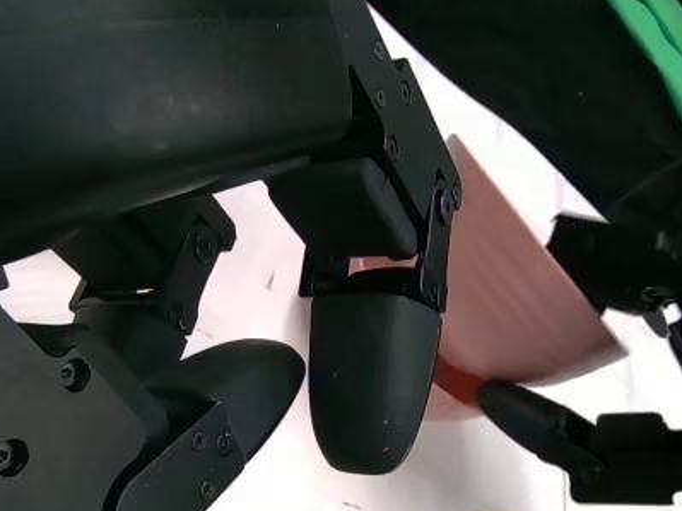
### Depth of pixel [571, 53] minus depth of pixel [464, 330], in cm?
The camera's distance to pixel [571, 53] is greater than its distance to pixel [464, 330] by 55.1 cm.

### Is pixel [628, 393] farther from the camera than pixel [453, 411]?
Yes.

### From the camera, how far is pixel [611, 103], in cm?
Looking through the camera, pixel [611, 103] is about 84.0 cm away.

### Tell me the distance between the camera and pixel [493, 257]. (in cm)
The distance from the camera to pixel [493, 257] is 23.6 cm.

